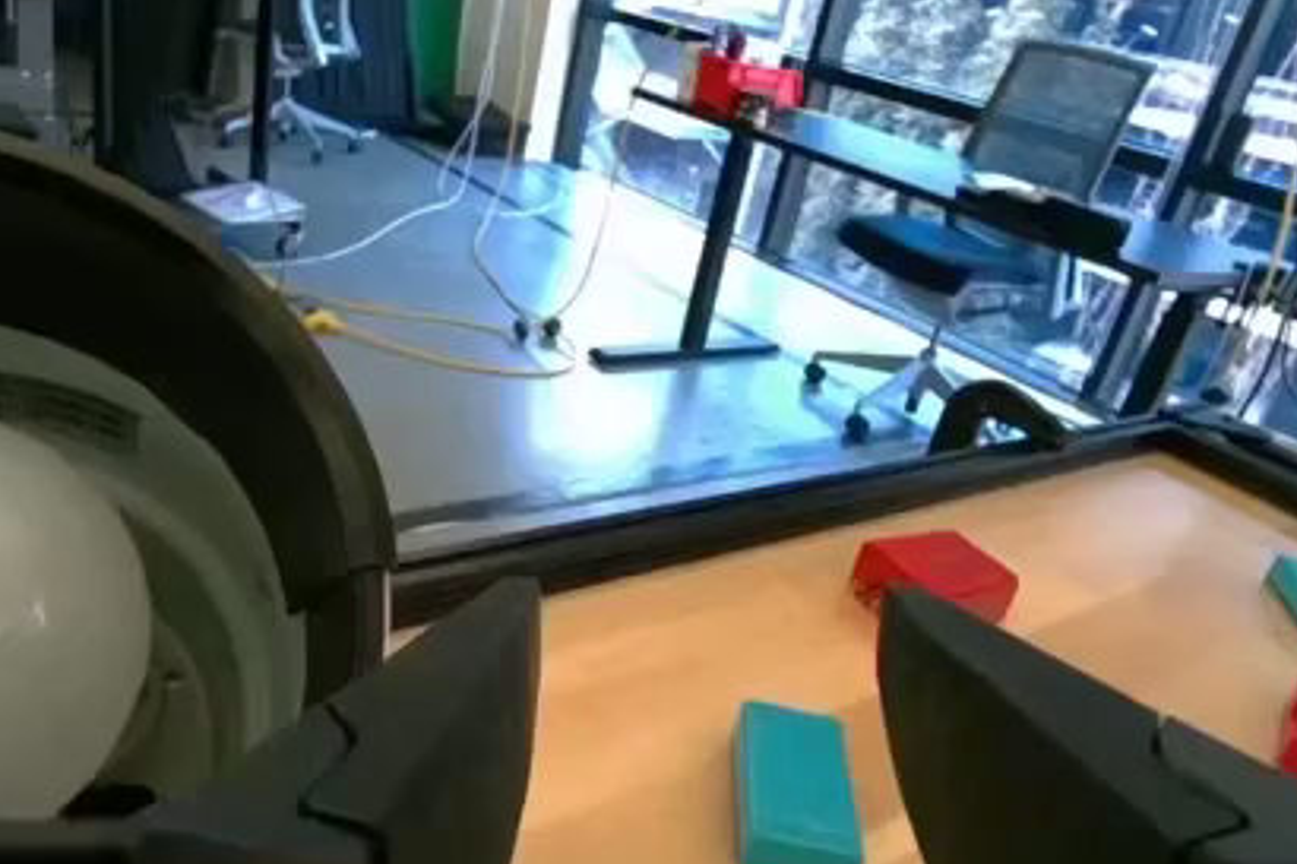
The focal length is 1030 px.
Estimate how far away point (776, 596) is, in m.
0.442
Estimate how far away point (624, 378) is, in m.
3.026
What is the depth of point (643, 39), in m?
4.952
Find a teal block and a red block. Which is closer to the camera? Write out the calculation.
Teal block: at (795, 789), depth ≈ 31.3 cm
Red block: at (934, 561), depth ≈ 44.5 cm
Depths: 31.3 < 44.5
Closer to the camera: teal block
